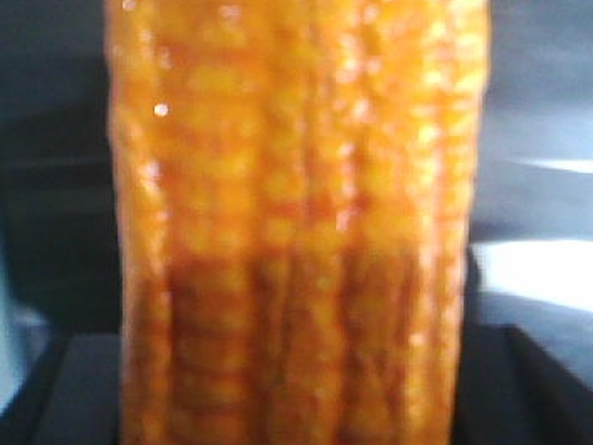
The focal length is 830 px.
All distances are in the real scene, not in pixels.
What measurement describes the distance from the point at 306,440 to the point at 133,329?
0.073 feet

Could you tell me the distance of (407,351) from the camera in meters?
0.091

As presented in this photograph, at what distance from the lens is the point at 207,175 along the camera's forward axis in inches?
3.41

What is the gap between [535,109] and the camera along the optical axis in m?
0.128

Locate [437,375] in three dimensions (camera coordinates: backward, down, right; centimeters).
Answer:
(-9.4, 1.7, 1.6)

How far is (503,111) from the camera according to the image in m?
0.128

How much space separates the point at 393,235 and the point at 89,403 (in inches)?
1.60

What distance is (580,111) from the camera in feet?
0.420

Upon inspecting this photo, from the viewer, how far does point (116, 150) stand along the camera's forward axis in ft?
0.292

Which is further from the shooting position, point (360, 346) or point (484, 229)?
point (484, 229)

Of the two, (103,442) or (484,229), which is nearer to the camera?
(103,442)

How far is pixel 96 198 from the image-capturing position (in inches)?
5.37

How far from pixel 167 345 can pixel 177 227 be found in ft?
0.043

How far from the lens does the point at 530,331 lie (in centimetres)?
14.1

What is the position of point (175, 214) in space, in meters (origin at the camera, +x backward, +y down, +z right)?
(-0.088, -0.001, -0.013)

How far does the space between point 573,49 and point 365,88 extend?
0.053m

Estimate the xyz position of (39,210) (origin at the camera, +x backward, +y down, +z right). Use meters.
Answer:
(-0.139, -0.002, -0.044)

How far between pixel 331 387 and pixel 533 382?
2.9 centimetres

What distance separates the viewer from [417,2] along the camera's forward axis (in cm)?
8.6

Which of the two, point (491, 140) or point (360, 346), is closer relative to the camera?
point (360, 346)

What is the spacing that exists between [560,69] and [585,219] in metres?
0.025
